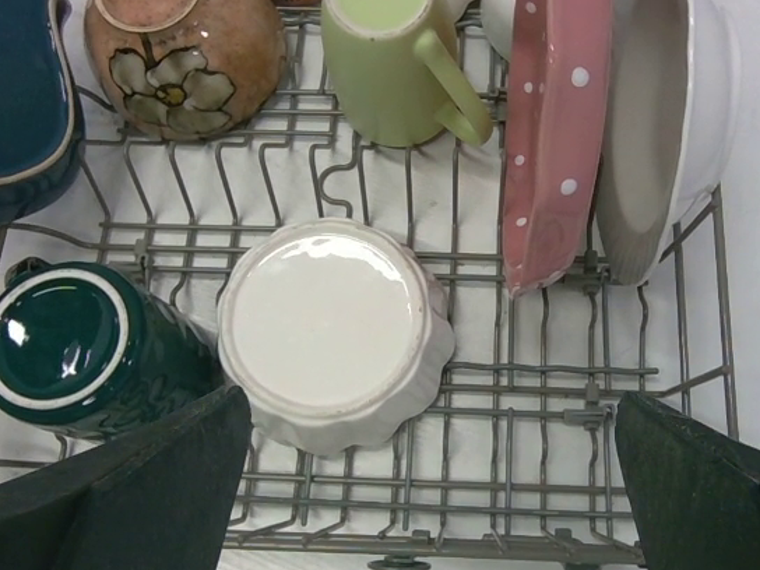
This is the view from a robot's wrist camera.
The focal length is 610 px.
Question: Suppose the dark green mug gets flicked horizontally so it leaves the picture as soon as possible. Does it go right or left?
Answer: left

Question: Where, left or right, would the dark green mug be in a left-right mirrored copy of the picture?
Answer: right

